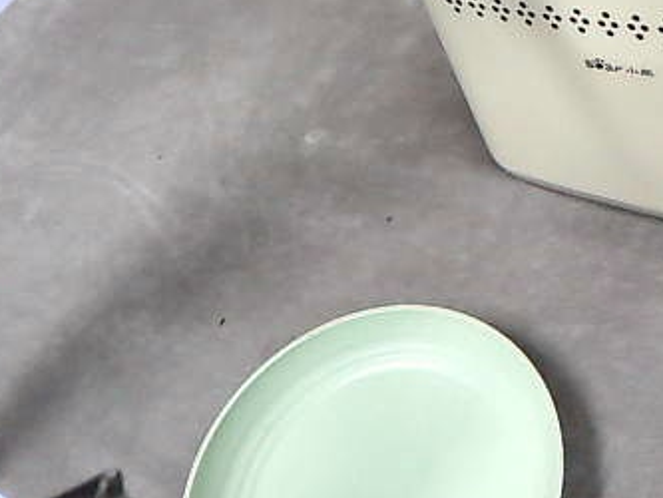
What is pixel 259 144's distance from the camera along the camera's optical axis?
0.66 m

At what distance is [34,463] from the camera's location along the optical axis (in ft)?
1.85

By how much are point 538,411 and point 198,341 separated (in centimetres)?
23.9

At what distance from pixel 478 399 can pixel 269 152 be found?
0.914ft

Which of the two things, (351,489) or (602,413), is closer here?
(602,413)

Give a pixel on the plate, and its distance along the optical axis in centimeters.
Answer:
(371, 497), 44.0 centimeters

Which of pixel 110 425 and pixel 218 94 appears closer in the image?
pixel 110 425

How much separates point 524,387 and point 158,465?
22.4cm

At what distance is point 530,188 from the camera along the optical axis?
521 mm

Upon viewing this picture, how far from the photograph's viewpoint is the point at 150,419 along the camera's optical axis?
54.5 cm

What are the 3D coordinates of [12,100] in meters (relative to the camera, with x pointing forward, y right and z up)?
(0.828, -0.269, 0.125)

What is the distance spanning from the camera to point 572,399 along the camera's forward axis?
0.43 metres

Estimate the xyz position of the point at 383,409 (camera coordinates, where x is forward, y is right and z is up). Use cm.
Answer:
(46.5, 2.7, -8.4)

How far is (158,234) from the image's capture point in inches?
25.28

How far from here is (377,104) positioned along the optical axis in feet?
2.06

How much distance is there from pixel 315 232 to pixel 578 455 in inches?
9.36

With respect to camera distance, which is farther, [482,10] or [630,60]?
[482,10]

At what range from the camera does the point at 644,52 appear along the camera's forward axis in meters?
0.36
